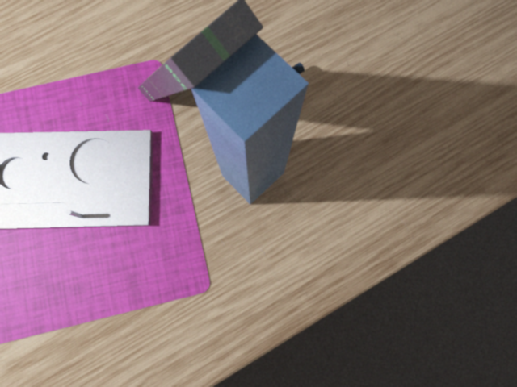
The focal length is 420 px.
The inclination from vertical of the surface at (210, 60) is 61°.
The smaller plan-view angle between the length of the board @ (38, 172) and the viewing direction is 87°.
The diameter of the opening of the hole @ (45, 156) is 8 millimeters.
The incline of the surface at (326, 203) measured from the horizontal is 0°.
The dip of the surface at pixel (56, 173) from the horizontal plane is 0°.
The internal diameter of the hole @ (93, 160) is 43 millimeters.
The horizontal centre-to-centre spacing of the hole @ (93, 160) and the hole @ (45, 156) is 43 millimeters.
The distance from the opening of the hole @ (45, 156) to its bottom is 4 millimeters.
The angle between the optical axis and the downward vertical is 11°.
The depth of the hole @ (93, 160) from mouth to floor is 4 millimeters.
